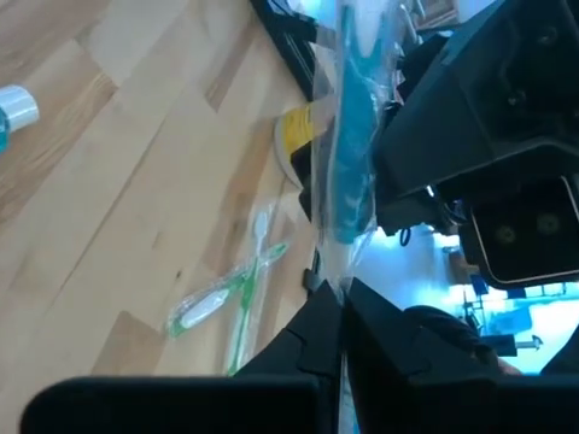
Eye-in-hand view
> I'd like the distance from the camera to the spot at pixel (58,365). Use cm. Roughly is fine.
~23 centimetres
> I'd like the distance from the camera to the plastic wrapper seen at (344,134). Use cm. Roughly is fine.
~10 centimetres
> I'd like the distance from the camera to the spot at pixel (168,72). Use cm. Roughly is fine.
~37 centimetres
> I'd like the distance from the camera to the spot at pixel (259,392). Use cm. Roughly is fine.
~3 centimetres
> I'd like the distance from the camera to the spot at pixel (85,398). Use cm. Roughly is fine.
~4 centimetres
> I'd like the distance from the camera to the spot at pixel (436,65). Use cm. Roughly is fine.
~11 centimetres
